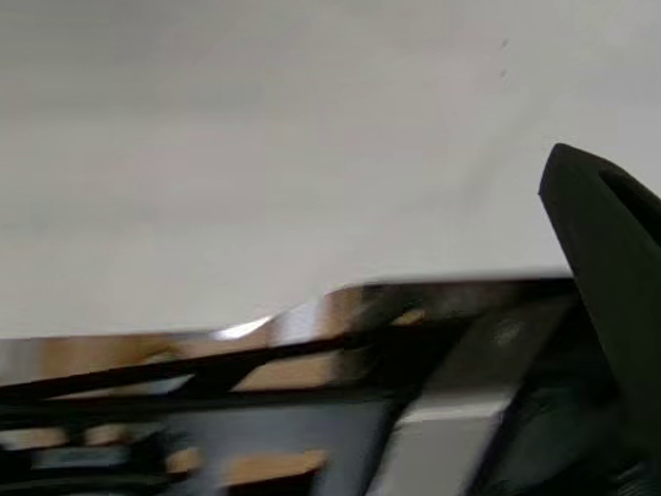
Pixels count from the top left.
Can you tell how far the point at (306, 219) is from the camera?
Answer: 30.1cm
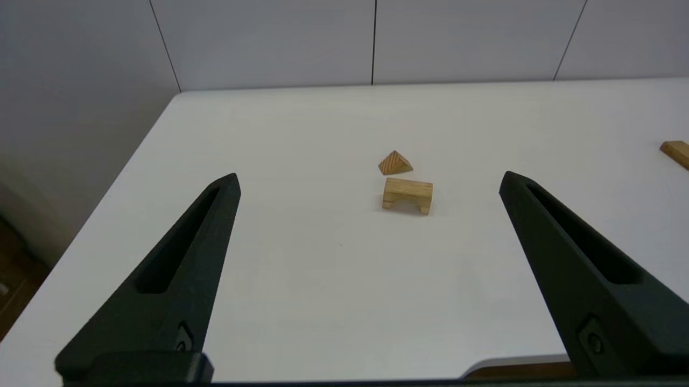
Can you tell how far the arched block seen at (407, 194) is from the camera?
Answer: 43.0cm
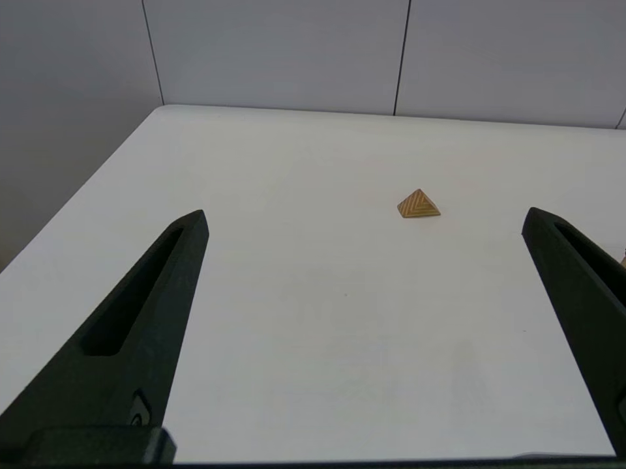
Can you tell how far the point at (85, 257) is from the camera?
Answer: 42.3cm
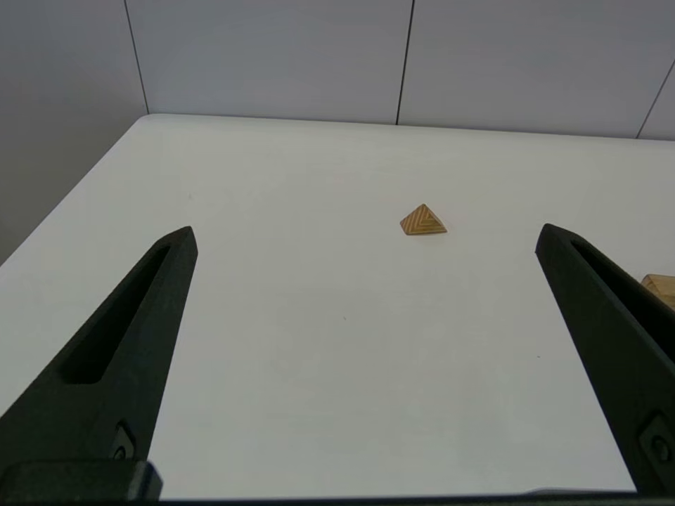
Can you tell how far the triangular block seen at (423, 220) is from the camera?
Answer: 48.9cm
